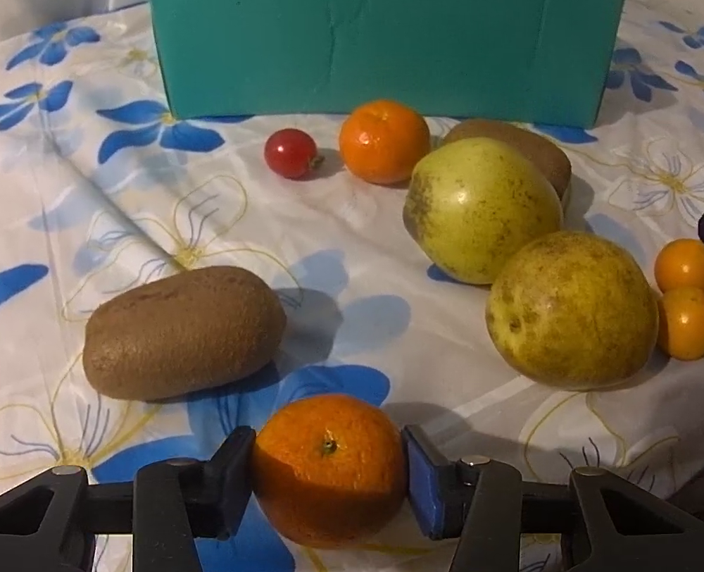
Input: What's the length of the vector from the mandarin located at (327,468) to the teal box located at (380,25) (m)? Round it. Tell me briefly.
Output: Just about 0.25 m.
Input: What depth would a depth sensor at the camera report for the mandarin located at (327,468) (m)? Round it. Answer in a sentence.
Output: The depth is 0.12 m.
Input: depth of the teal box located at (380,25)
I need it in m. Round it. Answer in a sentence.
Output: The teal box located at (380,25) sits about 0.27 m away.
Input: What distance separates pixel (394,373) from the camera (m)? Round it. Tell me briefly.
Output: Around 0.19 m.
